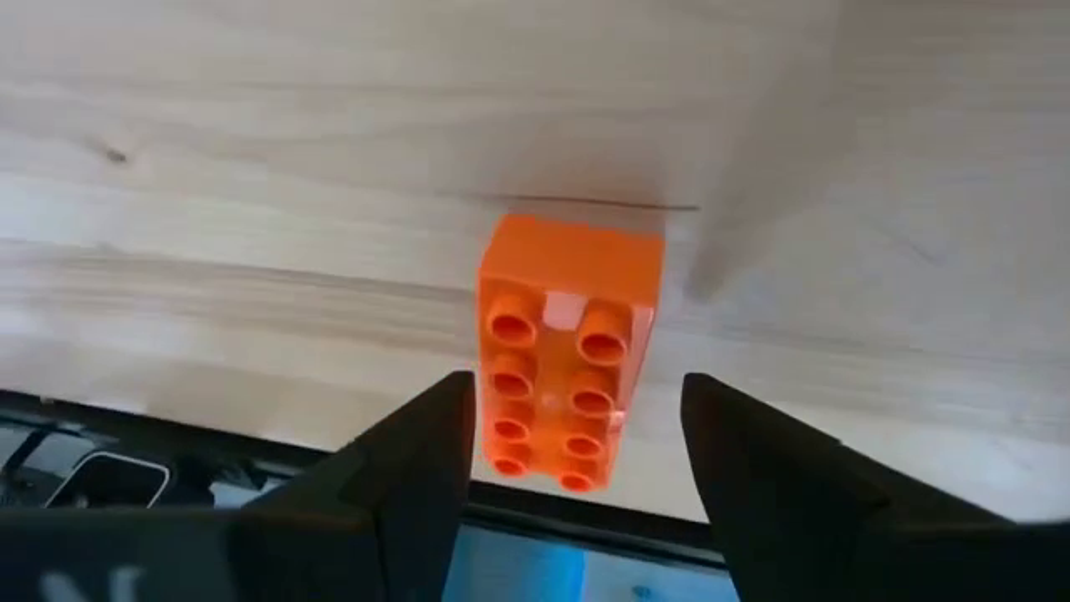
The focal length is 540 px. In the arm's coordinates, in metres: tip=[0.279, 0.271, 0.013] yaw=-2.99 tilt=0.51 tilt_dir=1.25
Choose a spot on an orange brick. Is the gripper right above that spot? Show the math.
Orange brick: pixel (569, 350)
Where the gripper would land: (585, 388)
Gap right in the picture: about -0.004 m
Gap up in the picture: about 0.014 m
Picture right, in the arm's axes = (cos(yaw), sin(yaw)) = (cos(-2.99), sin(-2.99)) = (-0.989, -0.151)
Picture up, in the arm's axes = (-sin(yaw), cos(yaw)) = (0.151, -0.989)
Move = gap right * picture right + gap up * picture up = -0.004 * (-0.989, -0.151) + 0.014 * (0.151, -0.989) = (0.006, -0.013) m
Target = tip + move = (0.279, 0.271) + (0.006, -0.013) = (0.285, 0.258) m
Distance to move = sqrt(0.006^2 + (-0.013)^2) = 0.014 m
Lined up (within 0.02 m)? 0.014 < 0.02, so yes
